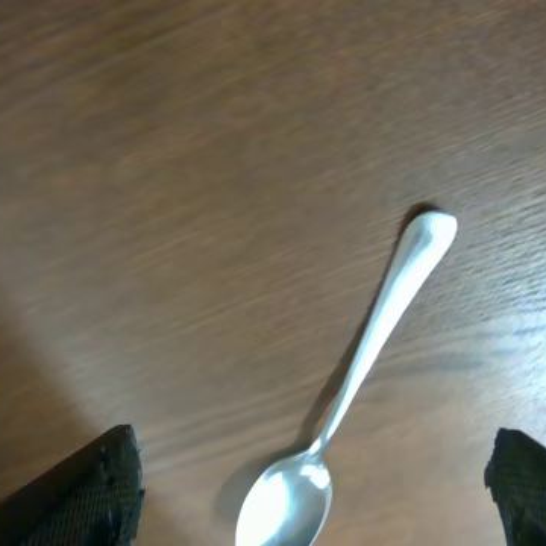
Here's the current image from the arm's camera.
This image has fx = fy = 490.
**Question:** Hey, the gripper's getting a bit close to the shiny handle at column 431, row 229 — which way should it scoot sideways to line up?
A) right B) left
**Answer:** A

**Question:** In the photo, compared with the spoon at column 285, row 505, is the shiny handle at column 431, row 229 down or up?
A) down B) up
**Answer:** B

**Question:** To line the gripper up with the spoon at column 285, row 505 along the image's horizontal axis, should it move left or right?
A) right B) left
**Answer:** B

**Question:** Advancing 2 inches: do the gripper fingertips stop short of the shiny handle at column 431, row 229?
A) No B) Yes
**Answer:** B

